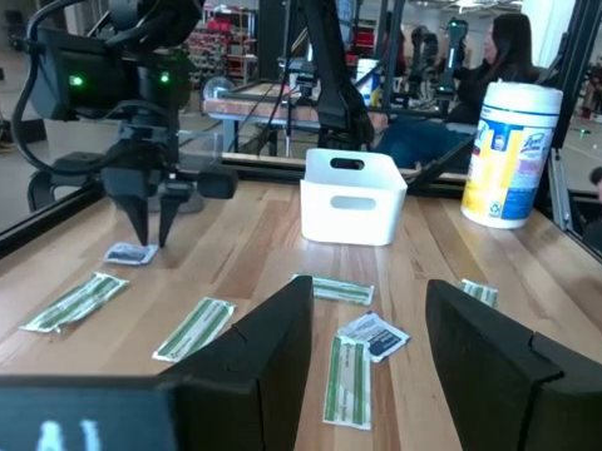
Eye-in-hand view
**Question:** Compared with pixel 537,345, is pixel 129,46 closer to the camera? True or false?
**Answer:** False.

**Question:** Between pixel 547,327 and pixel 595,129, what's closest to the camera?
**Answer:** Between pixel 547,327 and pixel 595,129, the one closer to the camera is pixel 547,327.

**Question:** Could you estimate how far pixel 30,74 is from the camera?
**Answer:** Pixel 30,74 has a depth from the camera of 38.3 cm.

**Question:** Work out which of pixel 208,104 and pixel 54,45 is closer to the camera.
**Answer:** Comparing how far pixel 208,104 and pixel 54,45 are from the camera, the nearer is pixel 54,45.

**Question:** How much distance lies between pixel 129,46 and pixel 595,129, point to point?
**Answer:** Pixel 129,46 and pixel 595,129 are 485.1 cm apart.

